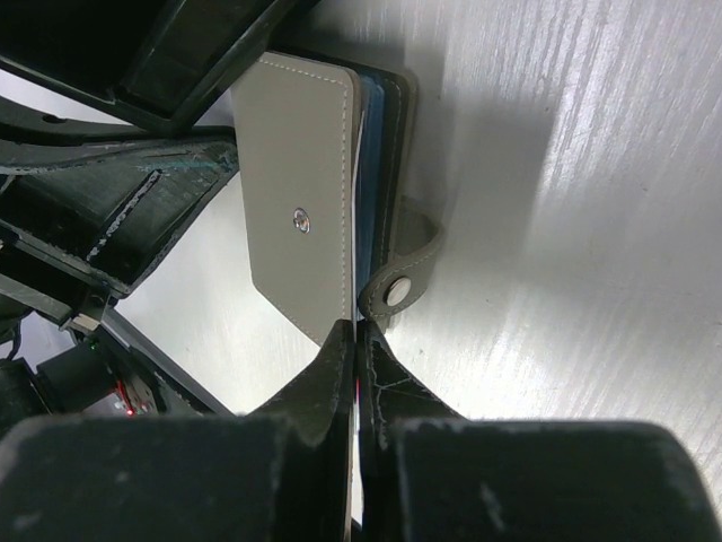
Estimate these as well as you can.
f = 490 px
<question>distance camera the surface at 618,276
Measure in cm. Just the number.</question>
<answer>12.8</answer>
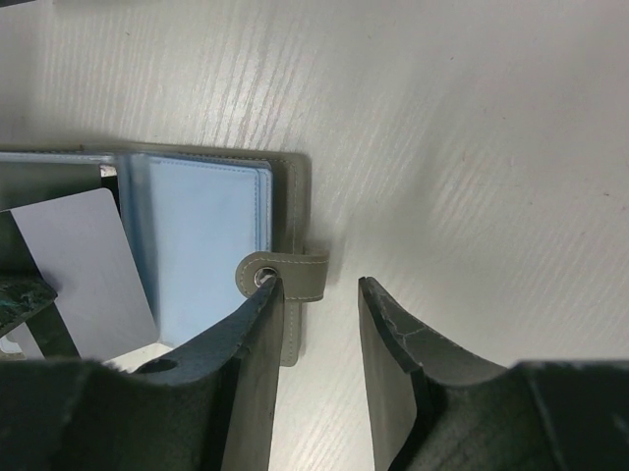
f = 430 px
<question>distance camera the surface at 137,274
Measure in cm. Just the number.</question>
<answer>20.2</answer>
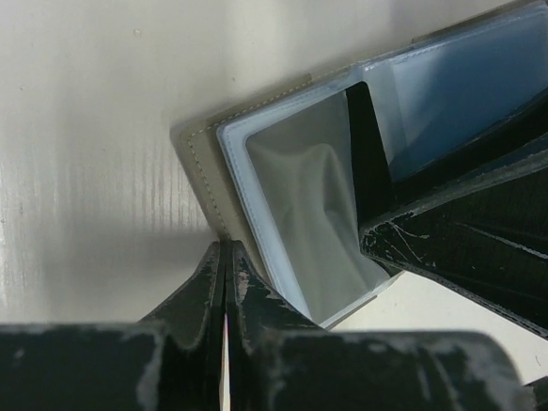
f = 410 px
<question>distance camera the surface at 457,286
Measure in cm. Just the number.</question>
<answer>14.3</answer>
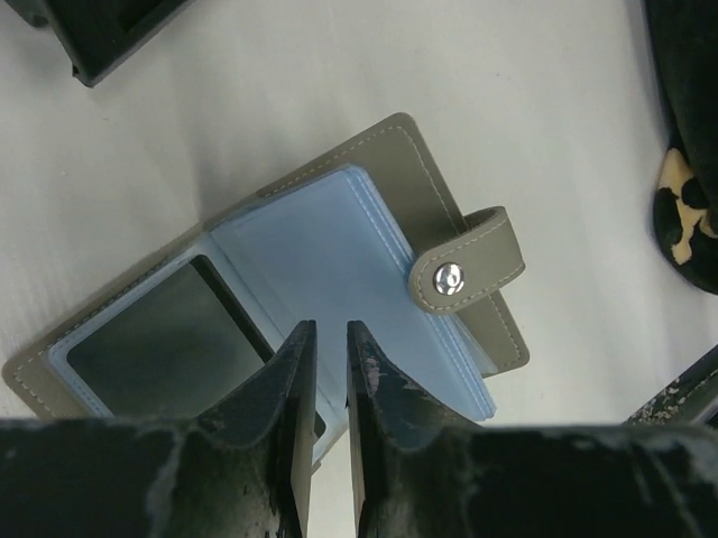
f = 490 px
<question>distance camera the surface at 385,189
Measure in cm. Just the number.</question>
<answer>15.6</answer>
